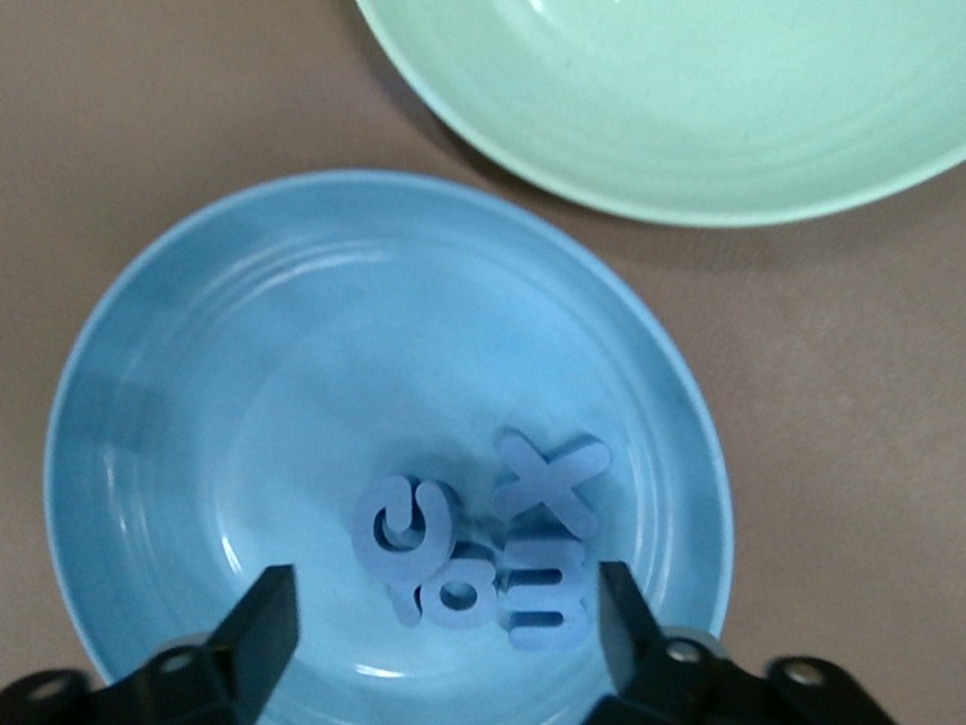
[request] How far sideways, vertically and forward or back is the blue plate seen at (x=337, y=331) from the tool tip? Answer in centimeters.
[reply] left by 3.4, then up by 6.8, then forward by 2.1
[request] Per the end effector's camera, does it need to go up or down to point at the green plate seen at (x=686, y=112)?
[reply] up
[request] Work out how far left or right the green plate seen at (x=686, y=112) is from the claw. Answer in centimeters.
[reply] right by 6.4
[request] What advance is still needed to bring the fingertips level with the green plate seen at (x=686, y=112)? Answer in centimeters. Digits only.
[reply] 0.6
